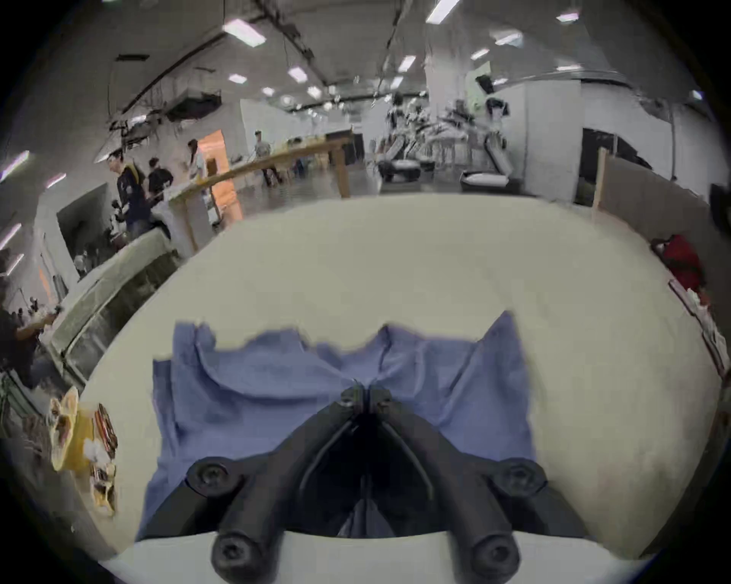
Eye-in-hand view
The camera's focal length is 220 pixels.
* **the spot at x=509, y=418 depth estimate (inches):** 6
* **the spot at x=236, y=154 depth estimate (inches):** 190
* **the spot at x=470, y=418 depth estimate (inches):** 5
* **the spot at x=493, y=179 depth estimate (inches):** 73
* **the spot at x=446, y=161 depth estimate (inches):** 138
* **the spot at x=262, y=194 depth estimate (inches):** 192
